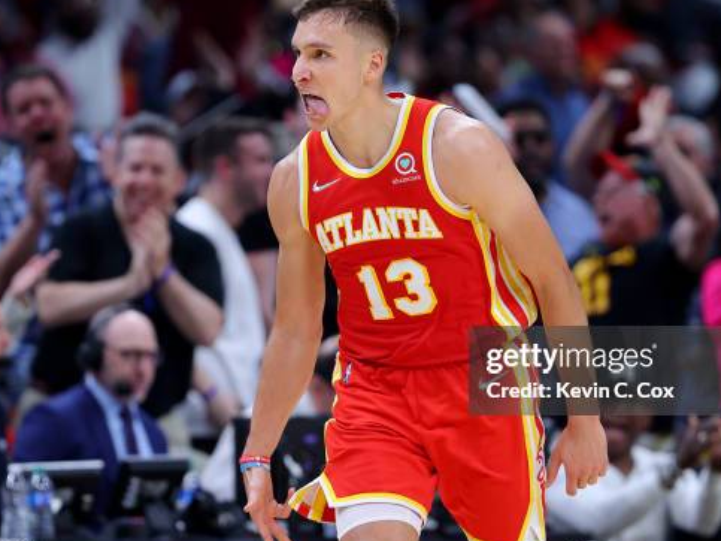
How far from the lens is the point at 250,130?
17863 mm

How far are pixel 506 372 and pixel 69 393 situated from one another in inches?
187

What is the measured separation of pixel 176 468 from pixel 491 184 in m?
4.12

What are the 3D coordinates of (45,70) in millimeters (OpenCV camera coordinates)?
(-1650, -1044, 17828)

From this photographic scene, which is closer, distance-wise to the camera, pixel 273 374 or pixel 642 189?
pixel 273 374

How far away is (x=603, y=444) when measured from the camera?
32.9 feet

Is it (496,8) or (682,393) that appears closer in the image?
(682,393)

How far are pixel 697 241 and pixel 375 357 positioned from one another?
703cm

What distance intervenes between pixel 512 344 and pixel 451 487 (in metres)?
0.48

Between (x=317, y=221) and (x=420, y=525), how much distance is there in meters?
0.99

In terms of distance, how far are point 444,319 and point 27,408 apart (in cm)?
604

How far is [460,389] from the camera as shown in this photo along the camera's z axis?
10.4 m

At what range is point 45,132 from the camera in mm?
17498

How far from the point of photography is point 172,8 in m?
25.5

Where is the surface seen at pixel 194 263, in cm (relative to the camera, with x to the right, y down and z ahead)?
(-82, -3, 1682)

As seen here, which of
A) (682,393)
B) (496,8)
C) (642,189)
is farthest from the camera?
(496,8)

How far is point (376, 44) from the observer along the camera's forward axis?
10.5 metres

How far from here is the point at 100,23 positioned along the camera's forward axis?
2369cm

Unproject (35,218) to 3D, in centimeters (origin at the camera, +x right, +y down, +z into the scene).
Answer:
(-159, -25, 1664)

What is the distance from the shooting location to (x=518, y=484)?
10.4m

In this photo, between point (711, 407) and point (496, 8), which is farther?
point (496, 8)

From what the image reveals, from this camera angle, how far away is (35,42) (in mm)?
24076

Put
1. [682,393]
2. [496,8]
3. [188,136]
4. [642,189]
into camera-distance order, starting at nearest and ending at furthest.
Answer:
1. [682,393]
2. [642,189]
3. [188,136]
4. [496,8]
